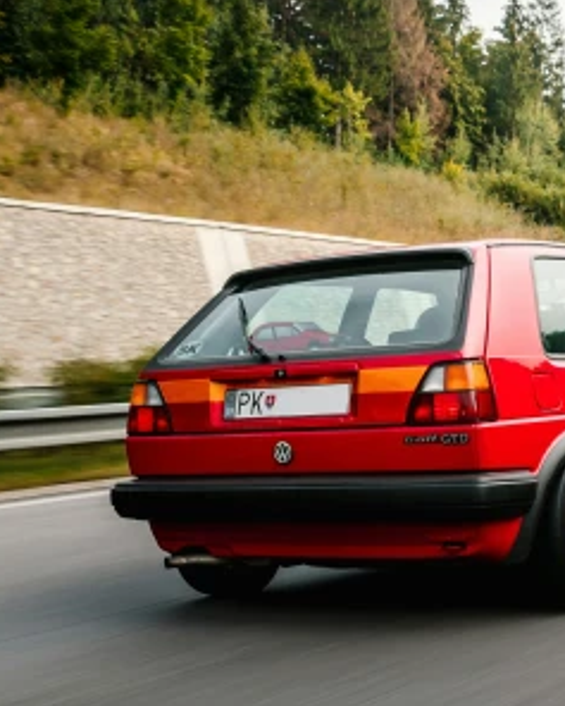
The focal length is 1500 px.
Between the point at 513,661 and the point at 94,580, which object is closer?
the point at 513,661

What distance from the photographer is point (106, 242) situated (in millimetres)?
24088

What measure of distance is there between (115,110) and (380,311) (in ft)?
117

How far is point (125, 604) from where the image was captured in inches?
280

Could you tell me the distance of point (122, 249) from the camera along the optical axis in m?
24.3

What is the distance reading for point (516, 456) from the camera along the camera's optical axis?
613 centimetres

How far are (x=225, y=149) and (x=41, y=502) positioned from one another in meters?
29.0

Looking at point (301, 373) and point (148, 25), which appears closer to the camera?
point (301, 373)

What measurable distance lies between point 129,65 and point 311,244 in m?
29.1

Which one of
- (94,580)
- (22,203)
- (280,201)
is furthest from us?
(280,201)

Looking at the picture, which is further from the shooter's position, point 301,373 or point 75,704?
point 301,373

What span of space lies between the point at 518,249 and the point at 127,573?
2.86 metres

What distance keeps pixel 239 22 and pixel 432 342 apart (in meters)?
59.0

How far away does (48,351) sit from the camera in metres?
22.2

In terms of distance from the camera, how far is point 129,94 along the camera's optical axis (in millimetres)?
44781

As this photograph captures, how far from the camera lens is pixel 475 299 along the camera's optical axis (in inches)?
248

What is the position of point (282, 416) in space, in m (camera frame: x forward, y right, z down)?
(6.40, 0.00, 0.27)

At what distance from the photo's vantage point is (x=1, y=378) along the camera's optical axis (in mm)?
14278

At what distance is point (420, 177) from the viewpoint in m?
48.9

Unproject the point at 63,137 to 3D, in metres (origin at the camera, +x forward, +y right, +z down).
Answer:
(34.74, -4.91, -4.86)

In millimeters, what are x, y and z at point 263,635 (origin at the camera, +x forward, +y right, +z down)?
(6219, -78, 1173)

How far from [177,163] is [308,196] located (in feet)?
13.6

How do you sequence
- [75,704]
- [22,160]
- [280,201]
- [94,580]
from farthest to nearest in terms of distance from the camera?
[280,201], [22,160], [94,580], [75,704]
